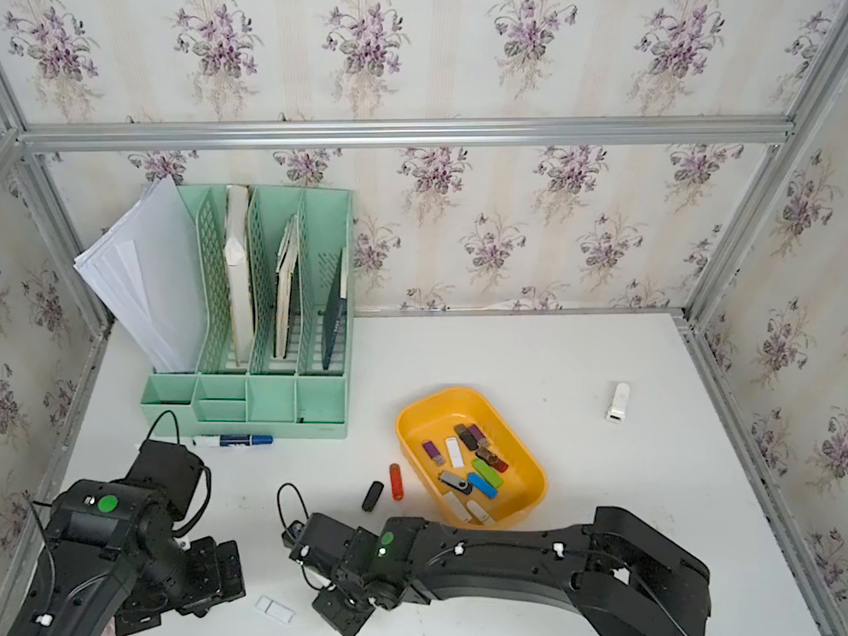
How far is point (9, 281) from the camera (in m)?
0.97
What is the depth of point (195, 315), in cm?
109.4
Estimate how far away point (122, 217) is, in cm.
95.5
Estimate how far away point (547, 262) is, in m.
1.20
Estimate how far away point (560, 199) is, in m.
1.10
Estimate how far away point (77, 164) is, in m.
1.01
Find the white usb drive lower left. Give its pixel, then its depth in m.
(279, 612), 0.860 m
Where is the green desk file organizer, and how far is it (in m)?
(275, 341), 1.126 m
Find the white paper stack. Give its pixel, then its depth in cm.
(146, 268), 97.2 cm
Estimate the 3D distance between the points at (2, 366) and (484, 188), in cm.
83.2
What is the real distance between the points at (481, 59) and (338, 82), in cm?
21.6
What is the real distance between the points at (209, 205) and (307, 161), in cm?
18.1
